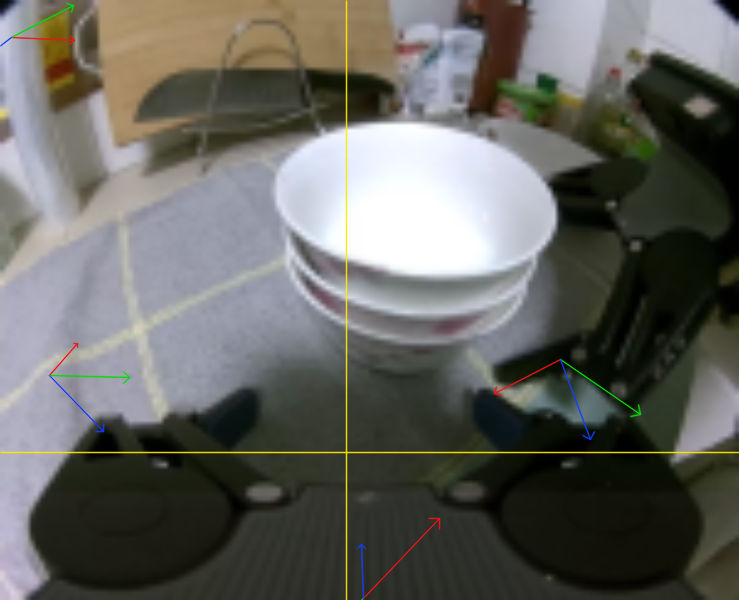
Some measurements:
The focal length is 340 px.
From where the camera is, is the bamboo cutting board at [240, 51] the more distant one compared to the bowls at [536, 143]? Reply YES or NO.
NO
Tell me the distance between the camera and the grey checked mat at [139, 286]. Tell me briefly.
Depth: 191 mm.
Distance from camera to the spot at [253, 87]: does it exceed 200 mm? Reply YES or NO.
YES
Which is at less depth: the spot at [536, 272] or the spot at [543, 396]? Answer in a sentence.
I'd say the spot at [543, 396].
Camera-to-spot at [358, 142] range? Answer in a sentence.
Its depth is about 154 mm.
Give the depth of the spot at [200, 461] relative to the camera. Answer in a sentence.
The depth is 70 mm.
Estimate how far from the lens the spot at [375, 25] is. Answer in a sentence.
The spot at [375, 25] sits about 323 mm away.
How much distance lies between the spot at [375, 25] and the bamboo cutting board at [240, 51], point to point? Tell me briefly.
Approximately 182 mm.
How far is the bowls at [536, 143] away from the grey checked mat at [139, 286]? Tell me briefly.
Close to 431 mm.
